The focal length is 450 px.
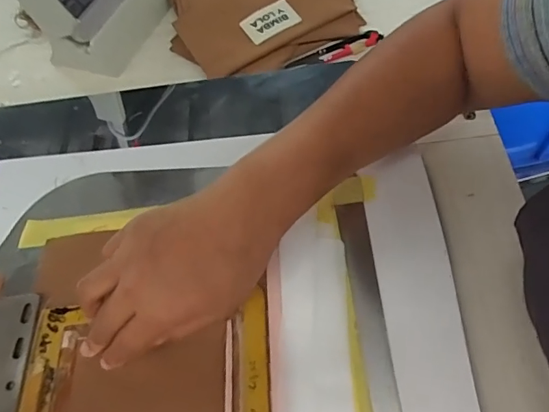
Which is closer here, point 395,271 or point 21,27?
point 395,271

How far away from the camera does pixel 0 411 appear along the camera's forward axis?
32.2cm

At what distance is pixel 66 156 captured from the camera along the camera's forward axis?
1.435 feet

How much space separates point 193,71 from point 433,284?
0.331m

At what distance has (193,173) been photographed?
40.8 centimetres

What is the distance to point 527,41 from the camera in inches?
10.71

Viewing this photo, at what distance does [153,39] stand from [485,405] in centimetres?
49.5

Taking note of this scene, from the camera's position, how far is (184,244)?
28.2 centimetres

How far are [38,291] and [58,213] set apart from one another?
0.238ft

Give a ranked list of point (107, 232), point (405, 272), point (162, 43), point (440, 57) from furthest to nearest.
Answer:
point (162, 43) → point (107, 232) → point (405, 272) → point (440, 57)

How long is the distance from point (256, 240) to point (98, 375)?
15.4cm

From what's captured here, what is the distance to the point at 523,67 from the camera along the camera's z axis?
11.15 inches

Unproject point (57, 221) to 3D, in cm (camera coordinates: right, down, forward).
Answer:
(-18.3, 1.3, 40.5)

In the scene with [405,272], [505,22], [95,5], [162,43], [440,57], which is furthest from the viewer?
[162,43]

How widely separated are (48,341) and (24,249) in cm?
9.1

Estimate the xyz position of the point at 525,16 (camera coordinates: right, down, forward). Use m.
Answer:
(0.156, -0.118, 0.268)

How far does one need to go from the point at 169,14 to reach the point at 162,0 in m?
0.017

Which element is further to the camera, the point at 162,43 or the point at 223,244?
the point at 162,43

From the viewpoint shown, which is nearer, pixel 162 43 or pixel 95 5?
pixel 95 5

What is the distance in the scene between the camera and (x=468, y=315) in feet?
1.078

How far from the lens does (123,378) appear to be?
325 millimetres

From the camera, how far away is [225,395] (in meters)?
0.311

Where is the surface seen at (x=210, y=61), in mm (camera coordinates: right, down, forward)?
(-68, -157, 497)
